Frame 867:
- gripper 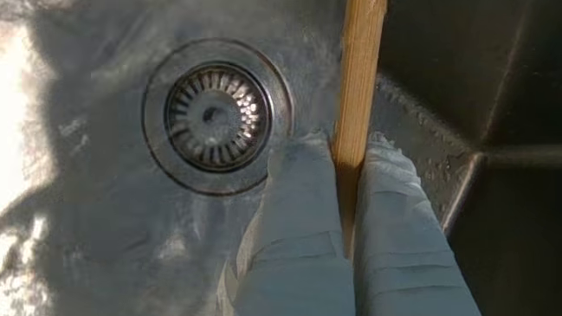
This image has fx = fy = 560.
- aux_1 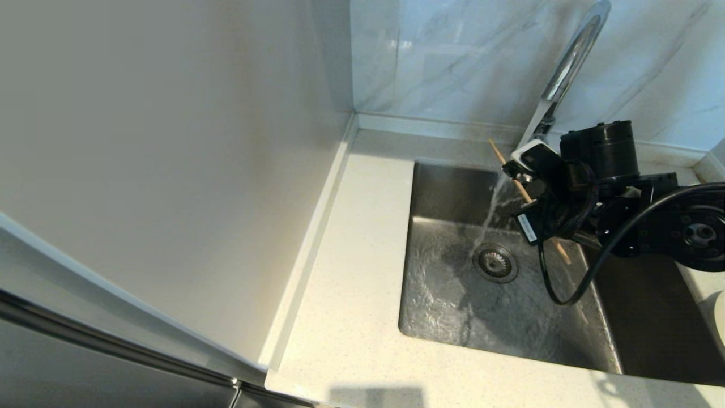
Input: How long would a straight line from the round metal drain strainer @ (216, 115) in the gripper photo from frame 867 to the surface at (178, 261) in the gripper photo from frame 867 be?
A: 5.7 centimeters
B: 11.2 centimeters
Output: B
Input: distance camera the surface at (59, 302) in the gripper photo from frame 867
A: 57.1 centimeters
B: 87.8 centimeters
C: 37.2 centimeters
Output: C
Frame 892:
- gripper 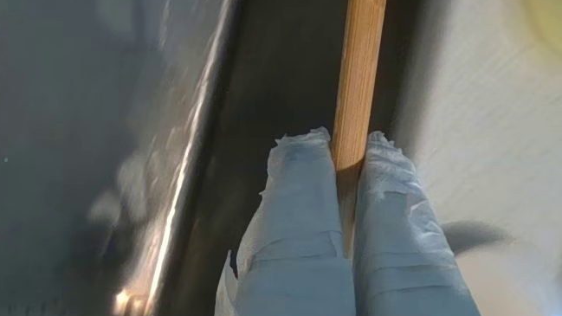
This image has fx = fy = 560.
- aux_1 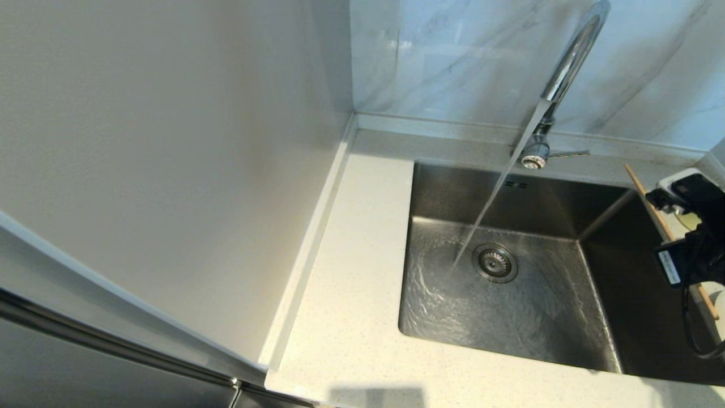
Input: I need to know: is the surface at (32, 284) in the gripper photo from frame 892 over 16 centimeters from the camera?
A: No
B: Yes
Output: B
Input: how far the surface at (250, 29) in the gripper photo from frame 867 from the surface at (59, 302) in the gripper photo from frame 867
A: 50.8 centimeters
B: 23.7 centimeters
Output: B
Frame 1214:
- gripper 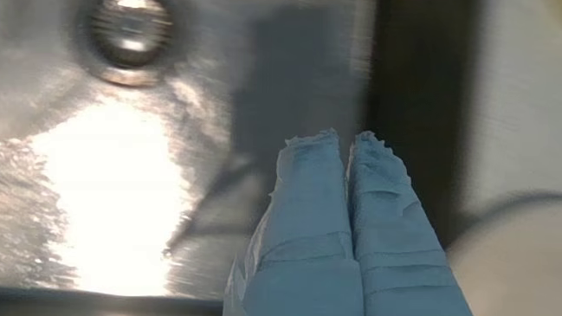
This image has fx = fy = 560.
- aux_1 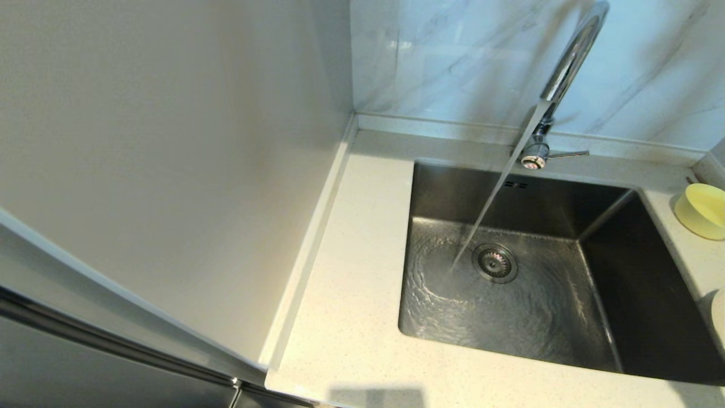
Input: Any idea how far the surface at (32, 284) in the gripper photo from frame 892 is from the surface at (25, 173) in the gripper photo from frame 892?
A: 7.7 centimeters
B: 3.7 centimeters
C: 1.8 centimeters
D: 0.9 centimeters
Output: A
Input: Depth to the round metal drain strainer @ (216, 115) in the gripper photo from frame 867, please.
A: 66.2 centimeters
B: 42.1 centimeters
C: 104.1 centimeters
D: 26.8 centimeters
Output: B
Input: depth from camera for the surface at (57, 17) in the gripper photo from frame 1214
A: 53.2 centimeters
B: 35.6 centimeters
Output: A
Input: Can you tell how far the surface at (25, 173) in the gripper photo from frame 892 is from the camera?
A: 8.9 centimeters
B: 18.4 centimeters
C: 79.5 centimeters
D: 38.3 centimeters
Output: D
